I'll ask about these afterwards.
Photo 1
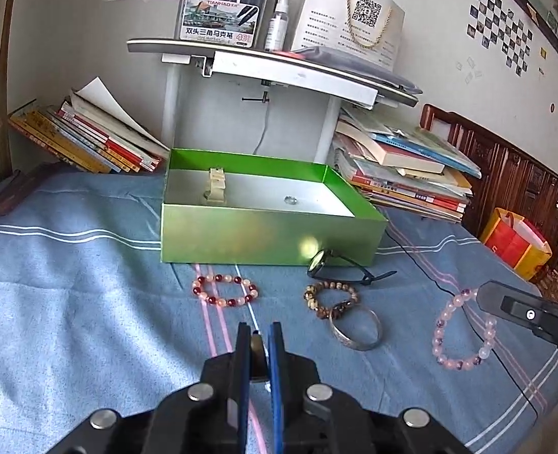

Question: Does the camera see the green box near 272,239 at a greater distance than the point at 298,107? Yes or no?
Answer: No

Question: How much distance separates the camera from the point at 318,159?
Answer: Approximately 718 mm

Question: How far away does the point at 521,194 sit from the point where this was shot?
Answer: Approximately 1137 mm

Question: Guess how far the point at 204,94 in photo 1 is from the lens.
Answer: Approximately 632 mm

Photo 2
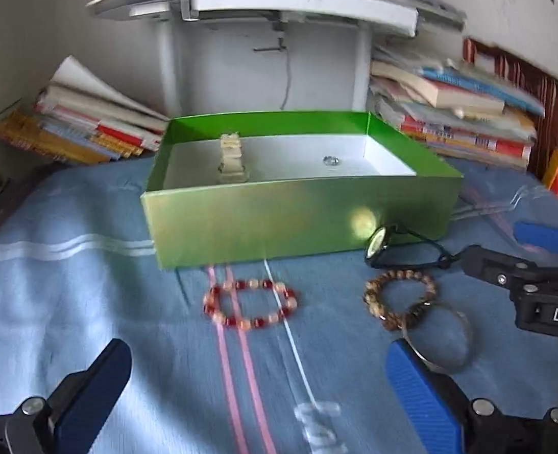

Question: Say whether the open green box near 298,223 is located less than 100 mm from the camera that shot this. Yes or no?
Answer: No

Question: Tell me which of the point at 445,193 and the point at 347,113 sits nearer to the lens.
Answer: The point at 445,193

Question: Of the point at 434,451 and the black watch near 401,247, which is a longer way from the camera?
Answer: The black watch near 401,247

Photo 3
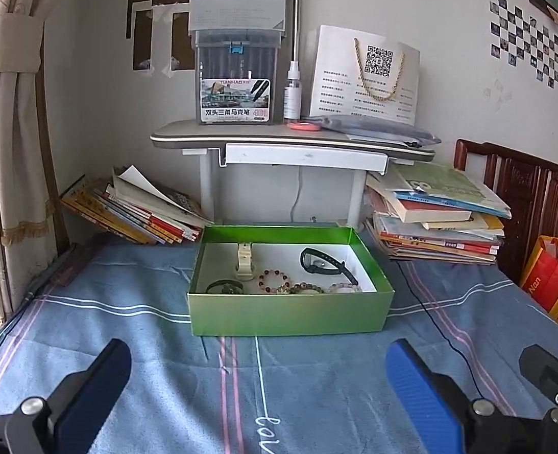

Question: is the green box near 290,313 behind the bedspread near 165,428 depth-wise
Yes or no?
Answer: Yes

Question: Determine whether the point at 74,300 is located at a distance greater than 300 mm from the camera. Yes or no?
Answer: Yes

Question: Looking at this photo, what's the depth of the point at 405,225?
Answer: Approximately 583 mm

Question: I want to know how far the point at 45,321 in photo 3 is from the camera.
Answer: Approximately 376 mm

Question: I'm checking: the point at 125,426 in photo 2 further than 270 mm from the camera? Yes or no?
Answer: No

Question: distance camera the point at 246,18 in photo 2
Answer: Approximately 380 mm

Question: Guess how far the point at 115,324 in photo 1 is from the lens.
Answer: Approximately 241 mm

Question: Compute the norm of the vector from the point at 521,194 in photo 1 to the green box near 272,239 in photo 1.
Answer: Approximately 1396 mm

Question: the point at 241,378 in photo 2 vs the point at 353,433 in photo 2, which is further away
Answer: The point at 241,378 in photo 2

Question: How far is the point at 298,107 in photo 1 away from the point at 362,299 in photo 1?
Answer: Approximately 510 mm

